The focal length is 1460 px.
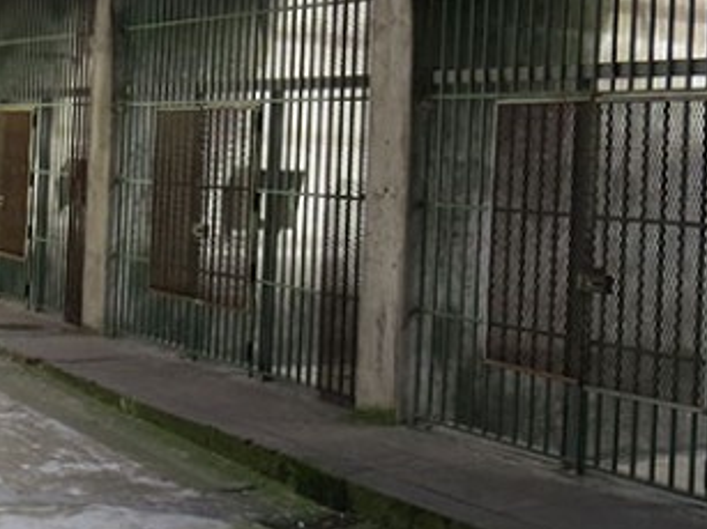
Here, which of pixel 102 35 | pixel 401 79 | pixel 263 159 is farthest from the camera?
pixel 102 35

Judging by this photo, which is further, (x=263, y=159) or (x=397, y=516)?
(x=263, y=159)

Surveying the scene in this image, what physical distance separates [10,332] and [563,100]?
20.5 feet

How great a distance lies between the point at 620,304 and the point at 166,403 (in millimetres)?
3158

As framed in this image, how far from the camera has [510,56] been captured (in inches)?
332

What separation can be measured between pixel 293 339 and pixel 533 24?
313 centimetres

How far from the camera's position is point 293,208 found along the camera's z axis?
10294 mm

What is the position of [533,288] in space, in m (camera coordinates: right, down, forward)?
(0.98, 0.13, 8.24)

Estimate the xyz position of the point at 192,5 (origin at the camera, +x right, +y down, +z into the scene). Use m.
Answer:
(-1.29, -2.07, 11.56)

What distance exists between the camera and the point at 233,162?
10903mm

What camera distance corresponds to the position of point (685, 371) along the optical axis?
874cm

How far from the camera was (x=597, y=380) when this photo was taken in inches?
310

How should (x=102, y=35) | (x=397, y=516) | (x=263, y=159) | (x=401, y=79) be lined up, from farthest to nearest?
(x=102, y=35) → (x=263, y=159) → (x=401, y=79) → (x=397, y=516)

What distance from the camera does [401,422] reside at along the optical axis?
29.6ft

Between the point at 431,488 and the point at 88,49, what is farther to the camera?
the point at 88,49

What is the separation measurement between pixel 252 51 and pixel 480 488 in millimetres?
4473

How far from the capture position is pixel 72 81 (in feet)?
44.6

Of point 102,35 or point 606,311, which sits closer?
point 606,311

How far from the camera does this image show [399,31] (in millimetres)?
8948

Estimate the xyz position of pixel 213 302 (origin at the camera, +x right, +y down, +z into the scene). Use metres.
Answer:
(-1.07, 0.29, 11.08)

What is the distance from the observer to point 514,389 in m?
8.59

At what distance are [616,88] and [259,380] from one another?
3823 millimetres

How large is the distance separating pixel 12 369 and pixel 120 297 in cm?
166
